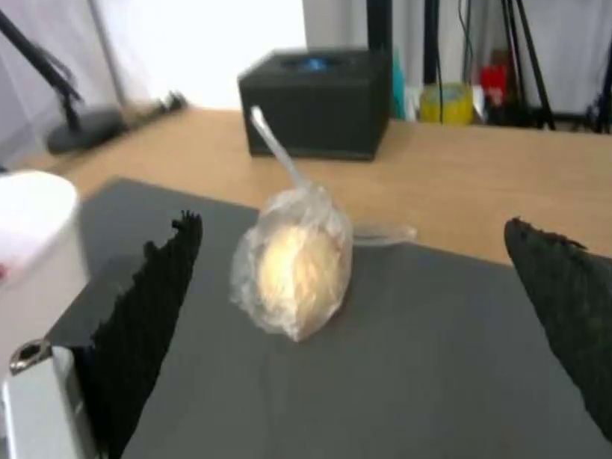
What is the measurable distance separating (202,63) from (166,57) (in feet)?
0.33

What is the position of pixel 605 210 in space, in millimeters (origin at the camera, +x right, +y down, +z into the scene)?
(317, -15, 370)

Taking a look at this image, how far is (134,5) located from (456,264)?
0.79 meters

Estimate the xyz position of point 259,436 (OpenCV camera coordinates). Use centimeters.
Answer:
(-3.2, 10.9, 25.9)

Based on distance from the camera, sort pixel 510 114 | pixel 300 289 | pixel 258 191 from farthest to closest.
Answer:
1. pixel 510 114
2. pixel 258 191
3. pixel 300 289

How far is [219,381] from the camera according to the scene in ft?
0.97

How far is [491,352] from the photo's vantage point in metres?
0.28

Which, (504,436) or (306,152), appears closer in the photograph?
(504,436)

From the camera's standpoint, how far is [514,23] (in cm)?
225.6

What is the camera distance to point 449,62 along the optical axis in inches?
61.20

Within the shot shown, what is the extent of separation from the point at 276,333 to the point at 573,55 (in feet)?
9.33

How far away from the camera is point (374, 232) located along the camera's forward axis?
1.303ft

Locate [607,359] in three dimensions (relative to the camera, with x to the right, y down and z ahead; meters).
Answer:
(0.068, 0.022, 0.079)

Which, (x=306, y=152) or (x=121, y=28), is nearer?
(x=306, y=152)

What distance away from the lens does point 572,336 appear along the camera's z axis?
90 millimetres

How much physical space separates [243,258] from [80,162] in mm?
491

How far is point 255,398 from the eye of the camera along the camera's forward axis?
280 mm

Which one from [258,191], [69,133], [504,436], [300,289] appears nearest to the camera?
[504,436]

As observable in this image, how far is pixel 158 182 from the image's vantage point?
22.13 inches

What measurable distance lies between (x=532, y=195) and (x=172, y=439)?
1.331 ft

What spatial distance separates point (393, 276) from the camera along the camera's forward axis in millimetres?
347

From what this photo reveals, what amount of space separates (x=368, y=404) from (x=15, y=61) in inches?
48.21
